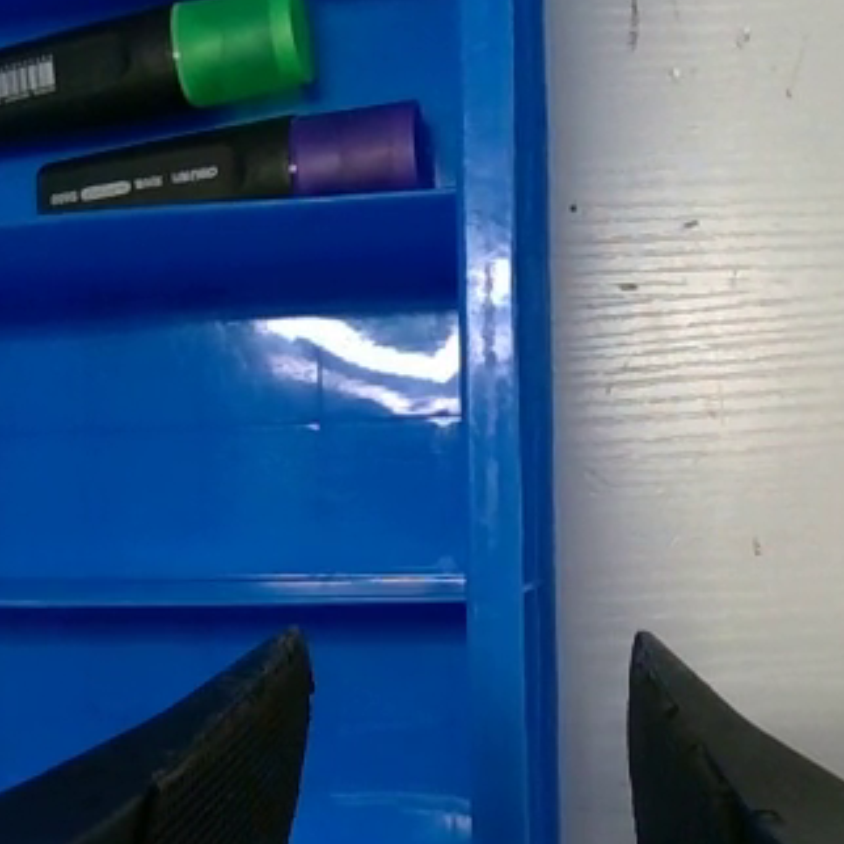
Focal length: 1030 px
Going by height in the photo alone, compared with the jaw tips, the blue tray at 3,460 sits higher.
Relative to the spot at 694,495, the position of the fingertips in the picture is lower.
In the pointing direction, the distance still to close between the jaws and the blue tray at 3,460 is 11.4 centimeters.
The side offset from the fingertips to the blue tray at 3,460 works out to 13.5 centimeters left.
